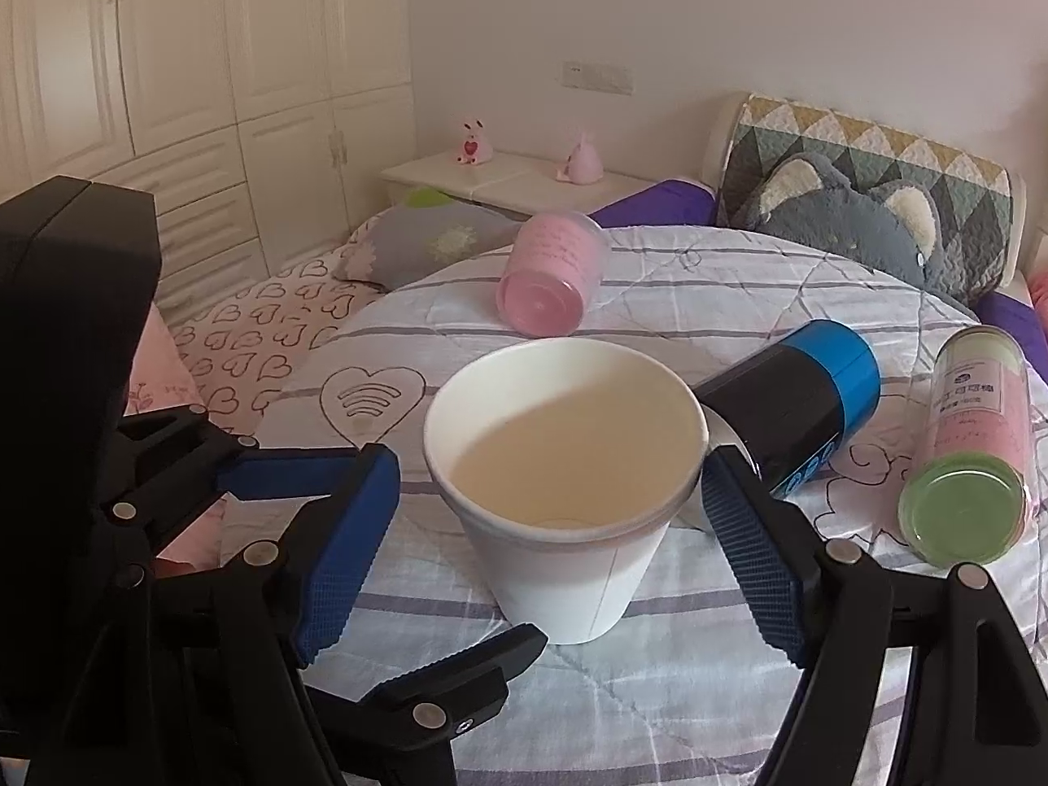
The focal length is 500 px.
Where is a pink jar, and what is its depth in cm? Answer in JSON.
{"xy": [550, 281], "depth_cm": 29.6}
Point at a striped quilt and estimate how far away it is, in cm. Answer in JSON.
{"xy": [659, 718], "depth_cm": 12.5}
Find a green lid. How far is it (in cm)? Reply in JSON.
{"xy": [962, 509], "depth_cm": 14.4}
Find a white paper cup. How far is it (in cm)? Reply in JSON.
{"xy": [564, 450], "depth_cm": 16.0}
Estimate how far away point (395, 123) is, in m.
1.925
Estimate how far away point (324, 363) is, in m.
0.293
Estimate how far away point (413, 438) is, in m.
0.240
